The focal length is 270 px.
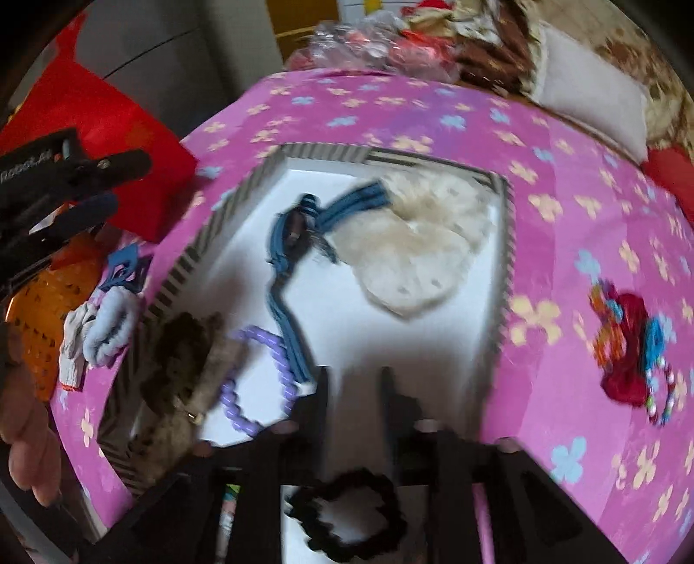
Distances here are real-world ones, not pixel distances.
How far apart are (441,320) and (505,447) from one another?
0.110 m

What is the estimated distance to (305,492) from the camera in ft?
0.404

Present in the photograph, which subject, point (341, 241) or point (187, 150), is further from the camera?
point (187, 150)

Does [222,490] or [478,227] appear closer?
[222,490]

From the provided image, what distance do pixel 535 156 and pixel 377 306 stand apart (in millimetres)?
310

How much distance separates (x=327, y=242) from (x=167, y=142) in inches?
8.66

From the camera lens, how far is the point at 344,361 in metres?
0.165

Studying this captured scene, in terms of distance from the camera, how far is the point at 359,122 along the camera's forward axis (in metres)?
0.311

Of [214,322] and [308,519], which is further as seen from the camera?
[214,322]

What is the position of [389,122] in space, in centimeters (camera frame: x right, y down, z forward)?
(5.5, -25.8, 30.4)

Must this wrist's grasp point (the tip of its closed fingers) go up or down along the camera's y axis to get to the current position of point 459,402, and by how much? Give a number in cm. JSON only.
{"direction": "down", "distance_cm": 2.1}

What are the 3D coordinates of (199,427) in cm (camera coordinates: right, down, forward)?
(-10.6, 8.5, 15.4)

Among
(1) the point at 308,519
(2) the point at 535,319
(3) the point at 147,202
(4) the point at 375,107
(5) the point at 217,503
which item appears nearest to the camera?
(5) the point at 217,503

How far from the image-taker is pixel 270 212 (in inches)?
9.29

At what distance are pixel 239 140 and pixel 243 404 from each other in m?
0.393

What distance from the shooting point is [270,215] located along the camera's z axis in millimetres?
234

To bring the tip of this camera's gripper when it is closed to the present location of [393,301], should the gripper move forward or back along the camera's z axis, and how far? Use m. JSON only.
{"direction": "forward", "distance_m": 0.025}

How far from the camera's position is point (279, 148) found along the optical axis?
0.238m

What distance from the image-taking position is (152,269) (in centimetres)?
23.5

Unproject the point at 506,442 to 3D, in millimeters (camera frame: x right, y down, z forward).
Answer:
(50, 43, 66)

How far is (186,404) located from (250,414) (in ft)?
0.143

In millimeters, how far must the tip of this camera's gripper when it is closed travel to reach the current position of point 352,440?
43

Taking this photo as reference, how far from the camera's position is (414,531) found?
0.112 meters

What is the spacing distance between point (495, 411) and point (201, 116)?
1.449m

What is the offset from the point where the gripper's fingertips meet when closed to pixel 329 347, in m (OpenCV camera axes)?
(-0.014, -0.011, 0.041)

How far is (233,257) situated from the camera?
21.7cm

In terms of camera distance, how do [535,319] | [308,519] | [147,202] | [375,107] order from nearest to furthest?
[308,519] < [535,319] < [147,202] < [375,107]
